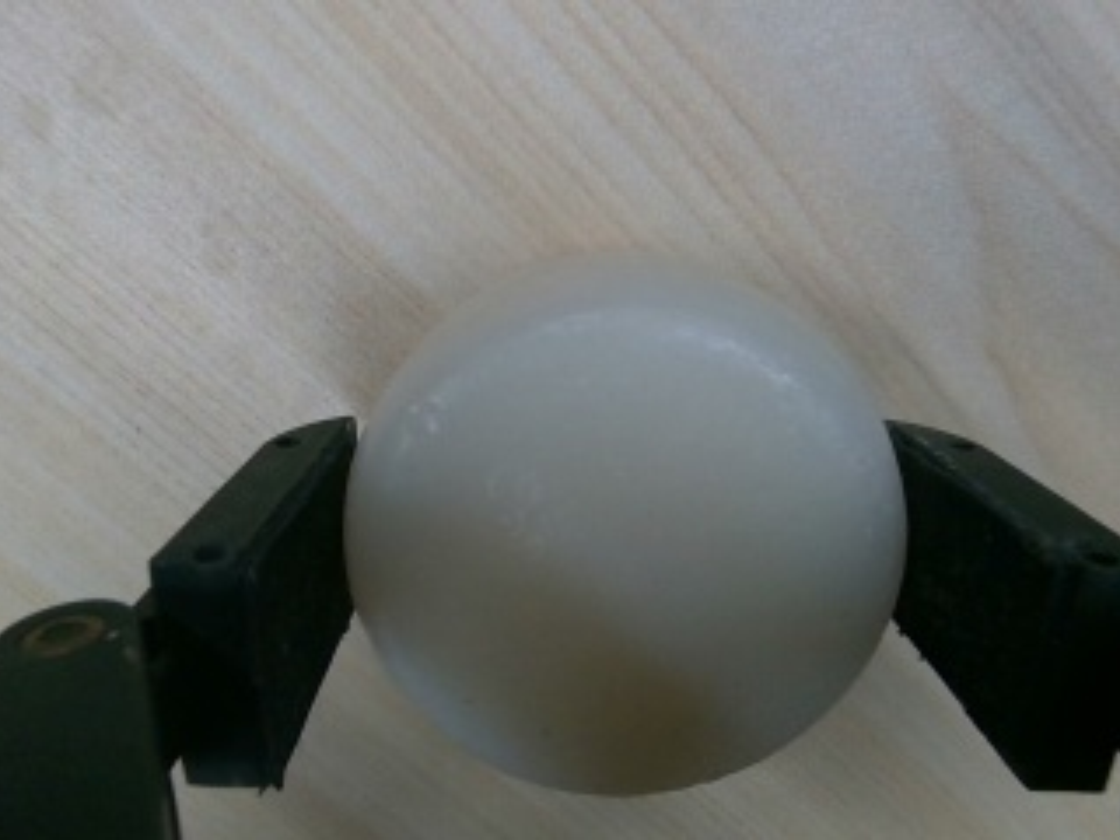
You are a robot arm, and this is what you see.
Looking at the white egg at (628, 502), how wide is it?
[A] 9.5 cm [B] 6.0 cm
[B] 6.0 cm
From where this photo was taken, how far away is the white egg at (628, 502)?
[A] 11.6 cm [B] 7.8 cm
[B] 7.8 cm
